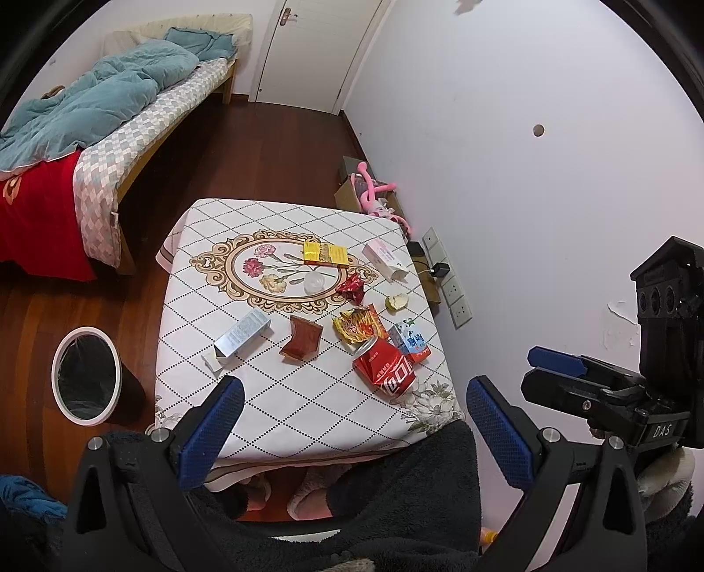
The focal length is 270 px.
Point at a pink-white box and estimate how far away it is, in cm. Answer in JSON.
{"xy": [384, 260], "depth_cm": 59.7}
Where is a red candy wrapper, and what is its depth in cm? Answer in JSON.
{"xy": [350, 286], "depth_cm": 52.5}
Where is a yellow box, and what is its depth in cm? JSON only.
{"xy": [324, 254], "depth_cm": 57.1}
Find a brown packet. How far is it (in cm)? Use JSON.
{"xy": [302, 345], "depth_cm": 43.1}
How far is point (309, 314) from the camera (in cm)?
49.7
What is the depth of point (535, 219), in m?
0.646
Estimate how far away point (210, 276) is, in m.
0.460
